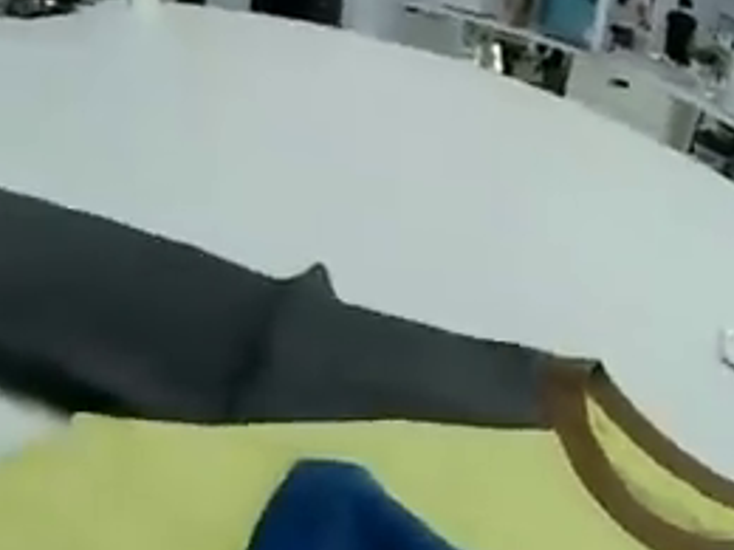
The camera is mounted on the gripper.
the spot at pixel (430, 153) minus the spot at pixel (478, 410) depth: 28.2 centimetres
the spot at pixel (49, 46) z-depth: 81.0 centimetres
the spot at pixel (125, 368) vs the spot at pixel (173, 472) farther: the spot at pixel (125, 368)
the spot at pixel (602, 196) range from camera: 52.9 centimetres
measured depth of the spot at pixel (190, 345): 23.6 centimetres
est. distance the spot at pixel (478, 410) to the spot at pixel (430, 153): 32.4 centimetres
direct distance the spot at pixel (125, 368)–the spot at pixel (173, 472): 5.4 centimetres
